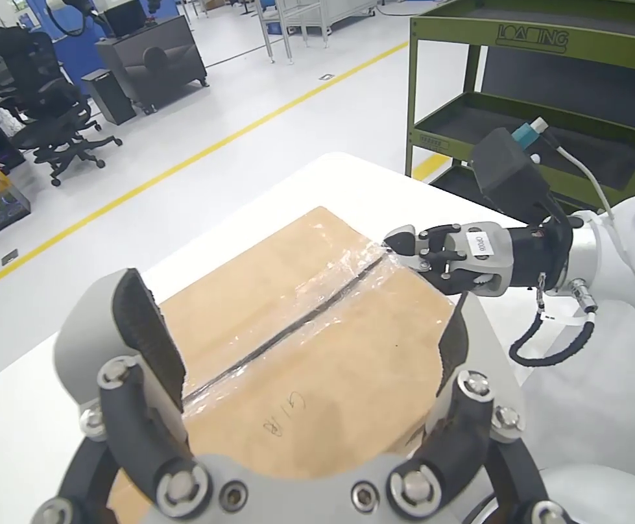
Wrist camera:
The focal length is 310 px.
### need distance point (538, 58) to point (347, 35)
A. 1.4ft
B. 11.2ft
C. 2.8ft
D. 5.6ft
B. 11.2ft

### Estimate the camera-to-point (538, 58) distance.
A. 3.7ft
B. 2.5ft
A. 3.7ft

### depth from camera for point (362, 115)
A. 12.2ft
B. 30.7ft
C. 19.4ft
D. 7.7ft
D. 7.7ft

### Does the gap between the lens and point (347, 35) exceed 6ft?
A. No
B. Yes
B. Yes

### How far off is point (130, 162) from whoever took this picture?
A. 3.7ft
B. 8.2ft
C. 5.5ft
B. 8.2ft

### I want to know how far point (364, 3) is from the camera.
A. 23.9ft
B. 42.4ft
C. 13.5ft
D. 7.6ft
C. 13.5ft

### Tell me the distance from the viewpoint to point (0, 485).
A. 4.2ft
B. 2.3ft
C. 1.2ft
C. 1.2ft

